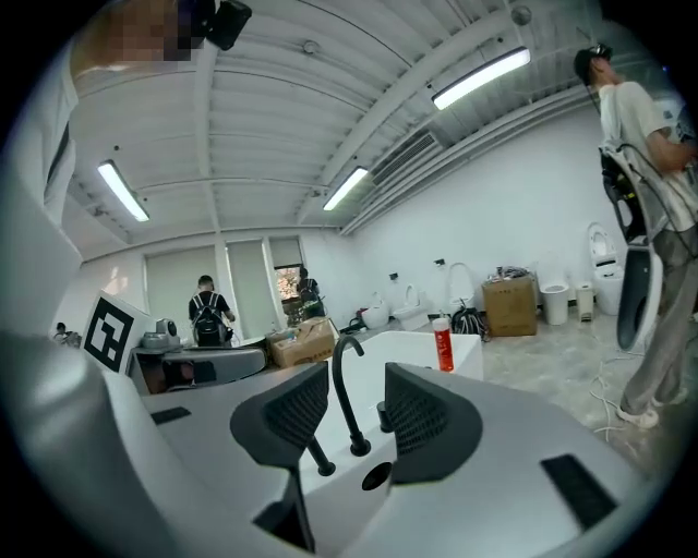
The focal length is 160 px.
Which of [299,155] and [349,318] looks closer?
[299,155]

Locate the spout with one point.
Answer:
[340, 381]

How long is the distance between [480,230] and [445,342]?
3.282 m

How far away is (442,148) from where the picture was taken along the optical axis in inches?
95.54

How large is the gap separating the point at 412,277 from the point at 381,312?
137.0cm

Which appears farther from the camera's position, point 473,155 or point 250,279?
point 250,279

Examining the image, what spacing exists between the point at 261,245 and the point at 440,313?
5.279 m

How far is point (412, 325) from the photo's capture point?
3657 millimetres

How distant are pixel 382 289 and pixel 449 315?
227.9cm

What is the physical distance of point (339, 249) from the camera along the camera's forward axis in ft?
19.069

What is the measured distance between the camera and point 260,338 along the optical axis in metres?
3.562

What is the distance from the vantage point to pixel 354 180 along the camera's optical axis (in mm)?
3048

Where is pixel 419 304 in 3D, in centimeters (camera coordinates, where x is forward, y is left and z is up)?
(374.3, -167.4, -61.2)

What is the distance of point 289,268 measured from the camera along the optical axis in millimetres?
4943

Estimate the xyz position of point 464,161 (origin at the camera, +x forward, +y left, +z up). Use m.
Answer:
(2.579, -2.375, 2.425)

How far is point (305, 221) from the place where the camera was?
4954mm

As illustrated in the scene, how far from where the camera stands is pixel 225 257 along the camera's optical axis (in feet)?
12.664

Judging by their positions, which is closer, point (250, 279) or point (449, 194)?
point (449, 194)
